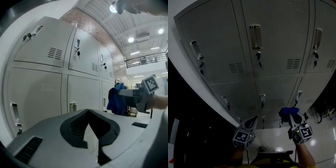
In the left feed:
Operator: is the spot at pixel x=85, y=50 nearer to camera compared to the cloth at x=115, y=100
(yes/no)
Robot: no
Operator: is the spot at pixel x=130, y=84 closer than 2 m to the camera
(yes/no)
Robot: no
Operator: Tell me if the spot at pixel x=113, y=86 is nearer to the camera than 0.3 m. (yes/no)
Robot: no
